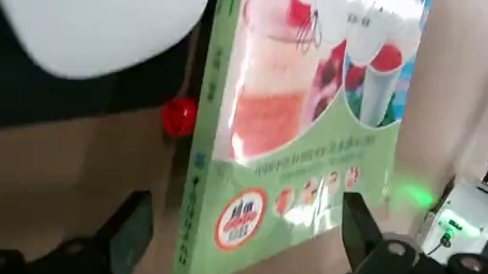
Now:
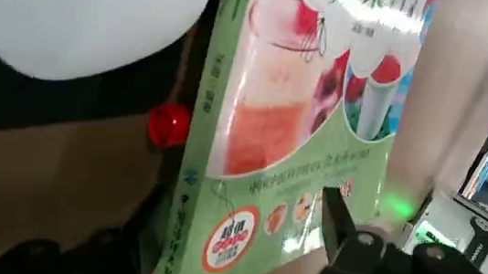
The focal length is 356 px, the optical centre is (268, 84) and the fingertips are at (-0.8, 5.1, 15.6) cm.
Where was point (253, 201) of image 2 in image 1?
[260, 183]
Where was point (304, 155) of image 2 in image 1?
[308, 141]
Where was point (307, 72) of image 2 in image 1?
[304, 62]
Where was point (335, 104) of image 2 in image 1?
[336, 92]
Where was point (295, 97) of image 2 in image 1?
[294, 85]
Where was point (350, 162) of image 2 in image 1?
[355, 148]
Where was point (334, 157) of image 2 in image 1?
[339, 143]
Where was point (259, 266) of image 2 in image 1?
[271, 245]
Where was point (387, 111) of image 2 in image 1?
[390, 99]
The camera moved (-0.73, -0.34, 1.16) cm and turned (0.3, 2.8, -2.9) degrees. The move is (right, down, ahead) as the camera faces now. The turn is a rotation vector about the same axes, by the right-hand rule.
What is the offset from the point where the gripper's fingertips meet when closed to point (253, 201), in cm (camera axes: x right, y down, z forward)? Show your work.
In image 1: (260, 183)
Lens distortion: small
With the camera's turn undone = (260, 183) rotated by (-0.3, -2.8, 2.9) degrees = (237, 184)
Shift in y = 184 - 201 = -17 px
Pixels from centre = 184 - 84 = 100 px
Depth = (focal length · move down - pixels from centre · move ahead) / shift = (356 · (-0.34) - 100 · 1.16) / (-17) = (-121.04 - 116) / (-17) = -237.04 / (-17) = 13.9 cm
Right of the camera = (x - centre x) · depth / focal length = (253 - 268) · 13.9 / 356 = -0.6 cm
Down from the camera = (y - centre y) · depth / focal length = (201 - 84) · 13.9 / 356 = 4.6 cm
Offset = (right, down, depth) - fingertips = (-0.6, 4.6, 13.9) - (-0.8, 5.1, 15.6) = (0.2, -0.5, -1.7) cm
Would closing now pinch that exact spot? yes
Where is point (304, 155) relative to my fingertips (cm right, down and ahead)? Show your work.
In image 1: (308, 141)
Lens distortion: small
With the camera's turn undone = (308, 141) rotated by (-0.3, -2.8, 2.9) degrees = (288, 144)
Shift in x = 288 - 304 = -16 px
Pixels from centre = 288 - 268 = 20 px
Depth = (focal length · move right - pixels from centre · move ahead) / shift = (356 · (-0.73) - 20 · 1.16) / (-16) = (-259.88 - 23.2) / (-16) = -283.08 / (-16) = 17.7 cm
Right of the camera = (x - centre x) · depth / focal length = (304 - 268) · 17.7 / 356 = 1.8 cm
Down from the camera = (y - centre y) · depth / focal length = (155 - 84) · 17.7 / 356 = 3.5 cm
Offset = (right, down, depth) - fingertips = (1.8, 3.5, 17.7) - (-0.8, 5.1, 15.6) = (2.6, -1.6, 2.1) cm
Would closing now pinch that exact spot? no
